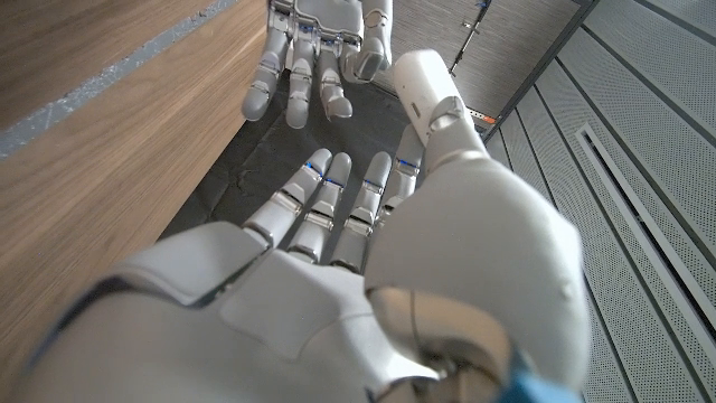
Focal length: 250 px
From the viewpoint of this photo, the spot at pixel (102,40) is 27.3 cm away.
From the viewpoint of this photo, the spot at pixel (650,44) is 113.8 cm away.
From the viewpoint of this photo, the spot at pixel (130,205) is 37.4 cm away.
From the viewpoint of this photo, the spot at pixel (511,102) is 195.0 cm away.
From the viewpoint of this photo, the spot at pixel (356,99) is 99.9 cm away.
